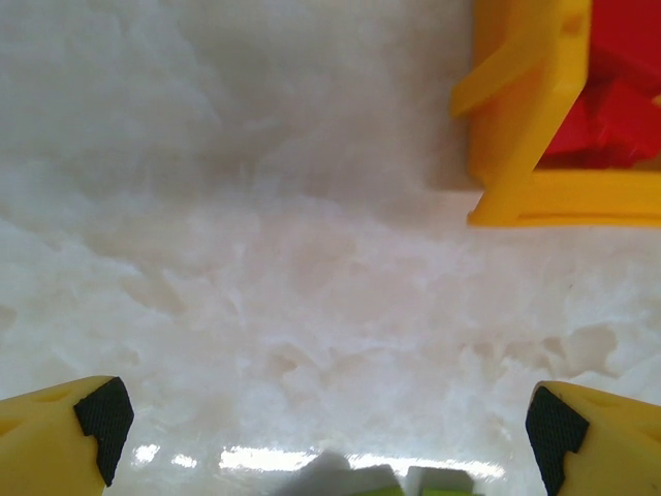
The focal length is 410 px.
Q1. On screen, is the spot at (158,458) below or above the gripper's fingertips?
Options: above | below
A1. below

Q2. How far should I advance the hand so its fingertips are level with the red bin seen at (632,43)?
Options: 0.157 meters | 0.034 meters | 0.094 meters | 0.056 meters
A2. 0.094 meters

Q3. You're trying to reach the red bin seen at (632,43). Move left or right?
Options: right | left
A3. right

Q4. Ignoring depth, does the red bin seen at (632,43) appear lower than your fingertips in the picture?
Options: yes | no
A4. no

